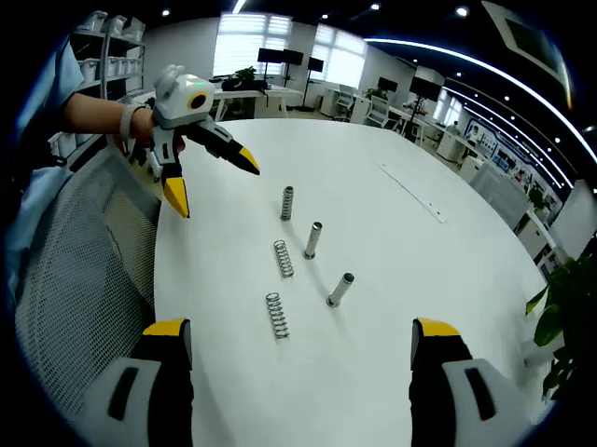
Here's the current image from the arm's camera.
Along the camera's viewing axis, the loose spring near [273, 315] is 203 mm out.
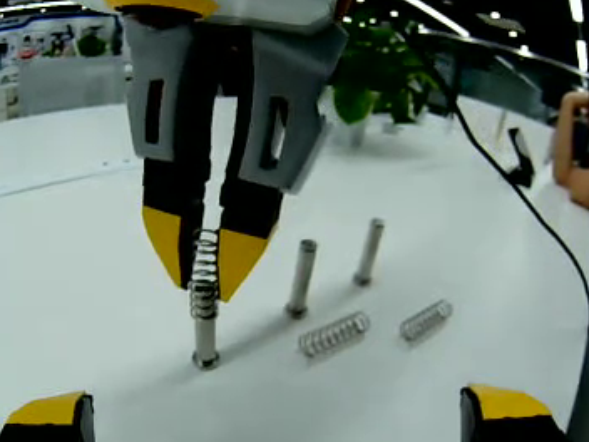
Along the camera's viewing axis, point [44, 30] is 4322 mm out.
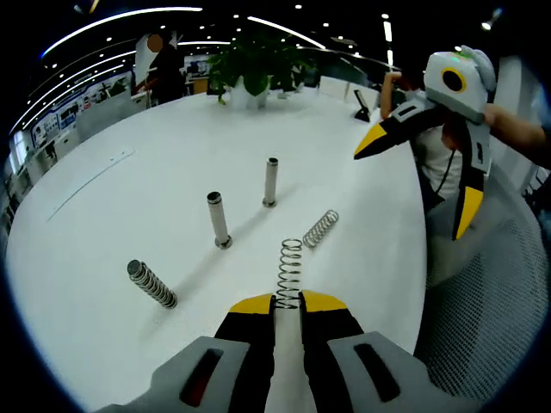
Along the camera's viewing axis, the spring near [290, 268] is 164 mm out.
